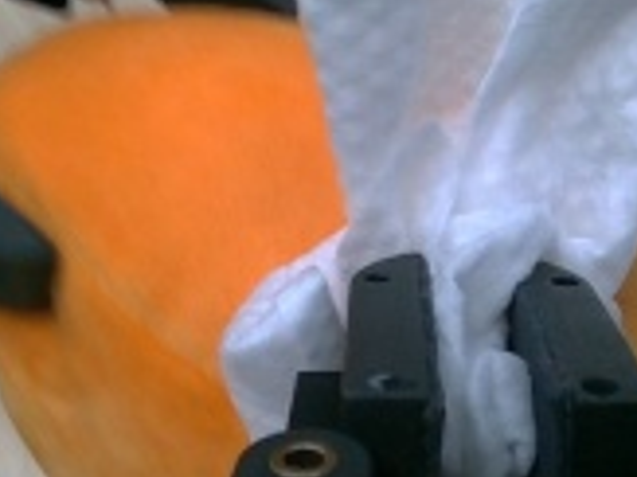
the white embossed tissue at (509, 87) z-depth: 10.1cm
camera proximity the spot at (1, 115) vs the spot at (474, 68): the spot at (474, 68)
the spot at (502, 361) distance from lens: 8.8cm
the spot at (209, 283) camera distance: 9.9cm
